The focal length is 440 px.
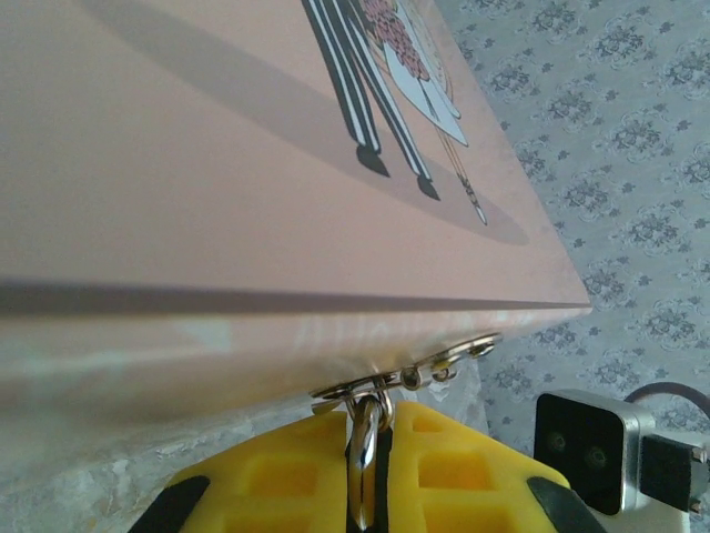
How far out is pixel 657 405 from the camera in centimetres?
53.2

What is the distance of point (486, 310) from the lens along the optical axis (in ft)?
0.273

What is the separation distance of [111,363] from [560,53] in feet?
2.139

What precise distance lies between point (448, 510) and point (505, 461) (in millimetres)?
14

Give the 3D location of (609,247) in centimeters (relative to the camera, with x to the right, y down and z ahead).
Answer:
(31.5, -2.5, 54.6)

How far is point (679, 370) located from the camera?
20.52 inches

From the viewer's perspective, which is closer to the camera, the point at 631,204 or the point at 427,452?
the point at 427,452

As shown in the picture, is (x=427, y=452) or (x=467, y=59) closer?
(x=427, y=452)

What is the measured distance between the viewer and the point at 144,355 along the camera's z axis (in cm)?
3.9

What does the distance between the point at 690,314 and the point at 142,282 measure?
2.072ft

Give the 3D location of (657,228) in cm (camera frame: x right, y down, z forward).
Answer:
(35.9, -4.7, 52.1)

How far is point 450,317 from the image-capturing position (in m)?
0.073

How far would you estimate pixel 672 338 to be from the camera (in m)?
0.522

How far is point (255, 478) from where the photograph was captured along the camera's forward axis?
0.065m

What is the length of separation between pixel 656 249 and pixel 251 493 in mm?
598

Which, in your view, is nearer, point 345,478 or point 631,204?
point 345,478

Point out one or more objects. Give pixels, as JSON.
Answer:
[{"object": "small silver hasp", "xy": [444, 362]}]

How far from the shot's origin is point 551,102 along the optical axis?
0.563 metres
